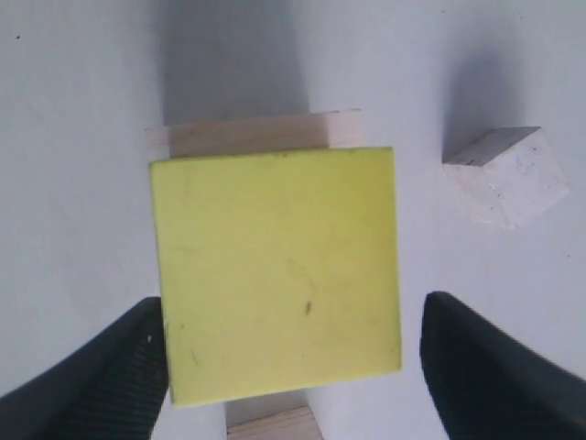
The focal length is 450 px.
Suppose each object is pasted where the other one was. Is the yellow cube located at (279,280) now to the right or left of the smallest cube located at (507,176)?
right

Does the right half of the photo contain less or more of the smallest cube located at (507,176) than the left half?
more

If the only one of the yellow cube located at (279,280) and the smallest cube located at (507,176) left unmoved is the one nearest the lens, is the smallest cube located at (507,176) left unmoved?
no

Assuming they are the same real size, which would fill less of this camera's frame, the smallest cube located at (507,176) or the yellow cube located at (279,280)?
the smallest cube

